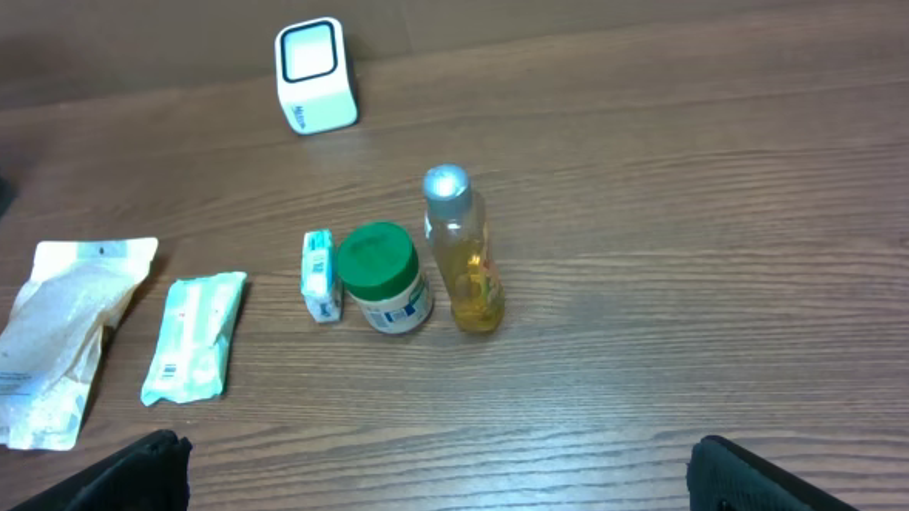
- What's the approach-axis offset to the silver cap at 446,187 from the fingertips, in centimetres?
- 24.5cm
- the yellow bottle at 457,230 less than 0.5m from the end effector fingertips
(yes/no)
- Yes
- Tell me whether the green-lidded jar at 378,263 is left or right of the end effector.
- Left
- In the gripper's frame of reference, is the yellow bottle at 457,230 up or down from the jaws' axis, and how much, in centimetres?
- 4.4cm down
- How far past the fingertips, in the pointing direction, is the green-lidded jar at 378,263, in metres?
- 0.298m
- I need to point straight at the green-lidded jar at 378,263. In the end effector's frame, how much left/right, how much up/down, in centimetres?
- 6.0cm left, then 8.7cm down
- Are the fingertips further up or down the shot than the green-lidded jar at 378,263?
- Down
